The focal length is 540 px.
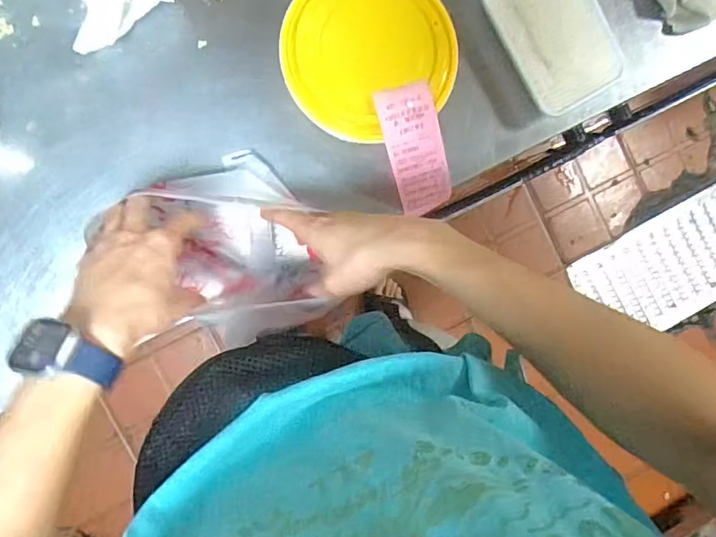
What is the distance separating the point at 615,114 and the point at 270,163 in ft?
1.610

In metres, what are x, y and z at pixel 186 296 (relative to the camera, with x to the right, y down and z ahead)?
(-0.153, 0.025, 0.490)

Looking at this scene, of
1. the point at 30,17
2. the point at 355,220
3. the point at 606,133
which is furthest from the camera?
the point at 606,133

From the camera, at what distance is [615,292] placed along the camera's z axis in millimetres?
1428

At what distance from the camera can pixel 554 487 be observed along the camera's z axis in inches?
9.38

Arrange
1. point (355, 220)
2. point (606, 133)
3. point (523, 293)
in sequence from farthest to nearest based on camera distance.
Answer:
1. point (606, 133)
2. point (355, 220)
3. point (523, 293)

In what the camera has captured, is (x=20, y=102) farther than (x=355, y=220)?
Yes

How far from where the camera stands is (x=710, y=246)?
56.64 inches

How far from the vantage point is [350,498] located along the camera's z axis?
0.270m

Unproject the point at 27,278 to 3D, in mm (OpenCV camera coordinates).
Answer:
(-331, 10, 558)

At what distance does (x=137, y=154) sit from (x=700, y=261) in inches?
58.06

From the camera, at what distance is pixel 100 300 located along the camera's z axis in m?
0.379

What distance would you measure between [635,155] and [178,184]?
1.253 metres

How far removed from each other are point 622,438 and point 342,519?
0.199 meters

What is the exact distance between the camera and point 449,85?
52.8 centimetres

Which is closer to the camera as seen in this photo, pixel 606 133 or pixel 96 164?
pixel 96 164

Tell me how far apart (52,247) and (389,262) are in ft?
1.205

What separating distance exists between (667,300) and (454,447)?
141.1 cm

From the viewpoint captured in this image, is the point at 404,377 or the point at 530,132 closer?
the point at 404,377

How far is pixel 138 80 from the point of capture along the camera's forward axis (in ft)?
1.853

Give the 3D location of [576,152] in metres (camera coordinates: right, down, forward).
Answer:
(0.298, -0.157, 0.715)

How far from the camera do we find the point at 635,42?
0.600 metres

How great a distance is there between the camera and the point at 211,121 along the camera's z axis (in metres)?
0.576
